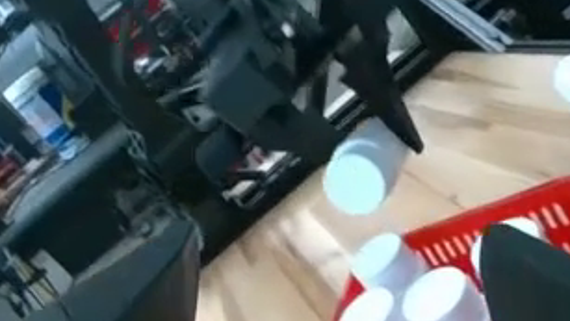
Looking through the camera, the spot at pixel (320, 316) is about 48.7 centimetres away.
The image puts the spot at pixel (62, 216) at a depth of 108.3 centimetres.
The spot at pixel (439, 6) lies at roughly 71.2 centimetres from the camera.
